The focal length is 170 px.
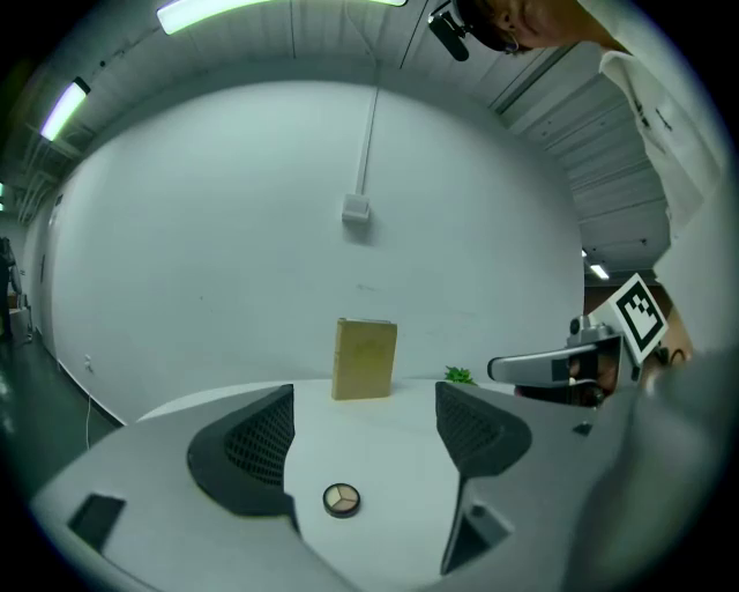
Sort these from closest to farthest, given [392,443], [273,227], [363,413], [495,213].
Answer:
[392,443]
[363,413]
[273,227]
[495,213]

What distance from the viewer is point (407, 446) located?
278mm

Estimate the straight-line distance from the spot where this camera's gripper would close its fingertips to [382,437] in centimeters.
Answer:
30.7

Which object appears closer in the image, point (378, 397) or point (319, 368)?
point (378, 397)

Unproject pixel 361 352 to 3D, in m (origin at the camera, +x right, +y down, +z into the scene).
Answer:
(-0.020, 0.141, 0.441)

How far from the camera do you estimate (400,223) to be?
60.8 cm

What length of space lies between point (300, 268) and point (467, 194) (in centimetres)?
77.8

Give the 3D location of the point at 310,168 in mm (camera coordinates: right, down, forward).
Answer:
(-224, -489, 547)

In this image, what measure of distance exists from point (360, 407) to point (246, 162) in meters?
0.952

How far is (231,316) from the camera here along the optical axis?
50.6 centimetres

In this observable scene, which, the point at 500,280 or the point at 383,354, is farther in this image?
the point at 500,280

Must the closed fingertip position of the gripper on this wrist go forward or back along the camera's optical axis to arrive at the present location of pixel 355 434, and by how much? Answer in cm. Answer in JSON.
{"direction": "forward", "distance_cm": 19.9}

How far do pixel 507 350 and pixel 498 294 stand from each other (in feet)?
0.973

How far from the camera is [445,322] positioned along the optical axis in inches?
25.30

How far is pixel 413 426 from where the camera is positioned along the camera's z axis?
345mm

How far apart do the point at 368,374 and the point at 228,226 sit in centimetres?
69.0

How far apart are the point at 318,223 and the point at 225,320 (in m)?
0.468

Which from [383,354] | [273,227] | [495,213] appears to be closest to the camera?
[383,354]

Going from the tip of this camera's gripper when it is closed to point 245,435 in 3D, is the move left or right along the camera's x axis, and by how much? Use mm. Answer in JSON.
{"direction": "left", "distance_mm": 53}

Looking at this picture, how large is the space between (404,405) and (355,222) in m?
0.599

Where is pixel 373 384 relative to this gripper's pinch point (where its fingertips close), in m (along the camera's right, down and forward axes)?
(0.003, 0.187, 0.345)

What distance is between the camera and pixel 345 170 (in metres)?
0.571

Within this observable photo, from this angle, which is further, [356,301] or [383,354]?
[356,301]

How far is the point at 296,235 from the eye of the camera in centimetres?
54.5

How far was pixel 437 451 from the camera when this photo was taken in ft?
0.856

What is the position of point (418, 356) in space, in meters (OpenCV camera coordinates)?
(0.184, 0.221, 0.623)

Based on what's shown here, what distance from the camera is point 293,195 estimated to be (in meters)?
0.540
